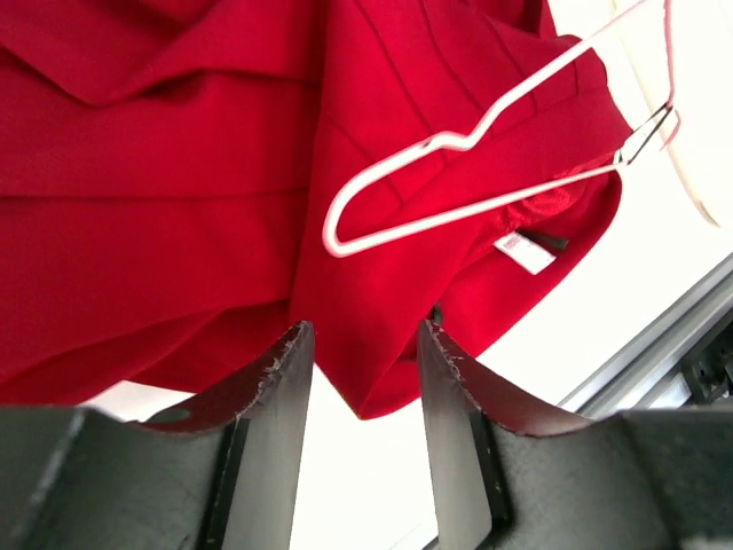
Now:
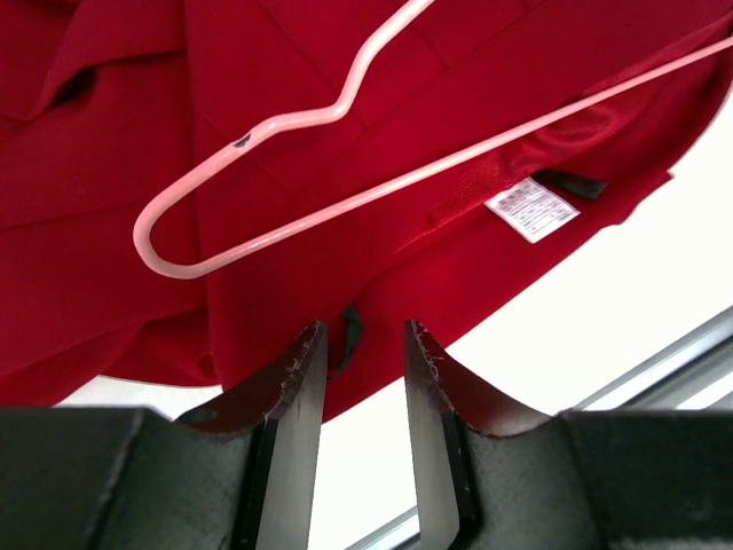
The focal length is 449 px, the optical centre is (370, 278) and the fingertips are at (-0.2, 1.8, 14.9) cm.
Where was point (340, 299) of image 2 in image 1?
[421, 305]
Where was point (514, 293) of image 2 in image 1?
[523, 314]
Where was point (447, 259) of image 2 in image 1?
[478, 280]
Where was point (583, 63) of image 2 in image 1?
[556, 156]
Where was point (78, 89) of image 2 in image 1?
[170, 87]
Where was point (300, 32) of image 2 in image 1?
[413, 86]
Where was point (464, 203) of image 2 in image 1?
[485, 240]
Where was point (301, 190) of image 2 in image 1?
[407, 201]
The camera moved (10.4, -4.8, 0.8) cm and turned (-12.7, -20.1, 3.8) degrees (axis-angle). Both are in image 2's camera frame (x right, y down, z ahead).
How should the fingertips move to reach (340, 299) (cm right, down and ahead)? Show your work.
In image 1: (421, 305)
Lens distortion: small
Corrected for the turn = (421, 305) rotated by (12.7, 20.1, -3.8) degrees = (596, 191)
Parallax in x = 596 - 340 = 256 px
Pixels from centre = 596 - 370 = 226 px
Depth = (focal length × move right - pixels from centre × move ahead) / parallax = (449 × 10.4 - 226 × 0.8) / 256 = (4669.6 - 180.8) / 256 = 4488.8 / 256 = 17.5 cm
Right of the camera = (x - centre x) × depth / focal length = (340 - 370) × 17.5 / 449 = -1.2 cm
Down from the camera = (y - centre y) × depth / focal length = (299 - 278) × 17.5 / 449 = 0.8 cm
From the fingertips = (right, down, depth) - fingertips = (-1.2, 0.8, 17.5) - (-0.2, 1.8, 14.9) = (-1.0, -1.0, 2.6) cm
Between the fingers? no
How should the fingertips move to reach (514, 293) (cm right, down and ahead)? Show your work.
In image 1: (523, 314)
Lens distortion: small
Corrected for the turn = (523, 314) rotated by (12.7, 20.1, -3.8) degrees = (735, 191)
Parallax in x = 735 - 514 = 221 px
Pixels from centre = 735 - 370 = 365 px
Depth = (focal length × move right - pixels from centre × move ahead) / parallax = (449 × 10.4 - 365 × 0.8) / 221 = (4669.6 - 292) / 221 = 4377.6 / 221 = 19.8 cm
Right of the camera = (x - centre x) × depth / focal length = (514 - 370) × 19.8 / 449 = 6.4 cm
Down from the camera = (y - centre y) × depth / focal length = (293 - 278) × 19.8 / 449 = 0.7 cm
From the fingertips = (right, down, depth) - fingertips = (6.4, 0.7, 19.8) - (-0.2, 1.8, 14.9) = (6.6, -1.1, 4.9) cm
Between the fingers? no
